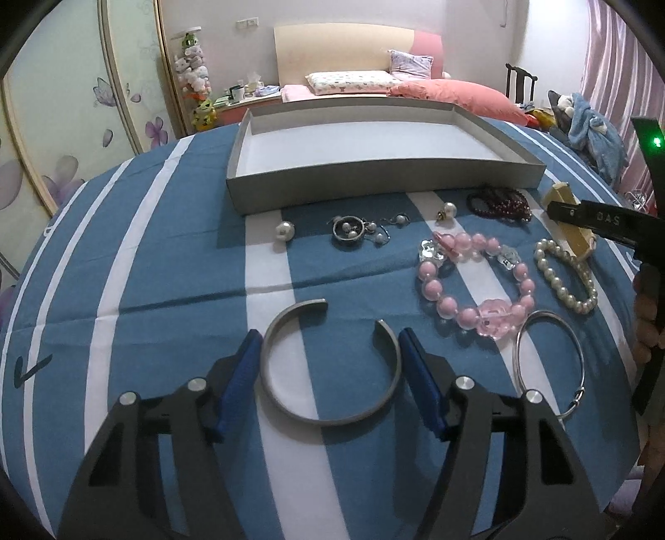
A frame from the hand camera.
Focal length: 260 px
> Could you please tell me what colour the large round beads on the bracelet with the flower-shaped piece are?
Pink
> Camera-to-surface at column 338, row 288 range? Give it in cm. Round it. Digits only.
14
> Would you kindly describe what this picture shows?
A gripper is positioned around an open silver bangle on a striped cloth, with other jewellery and a shallow open box nearby and a bed in the background.
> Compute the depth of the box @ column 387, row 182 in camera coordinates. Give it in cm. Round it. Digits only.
19
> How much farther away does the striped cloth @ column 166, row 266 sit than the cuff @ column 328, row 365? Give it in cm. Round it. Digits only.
4
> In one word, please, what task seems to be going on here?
Tidying
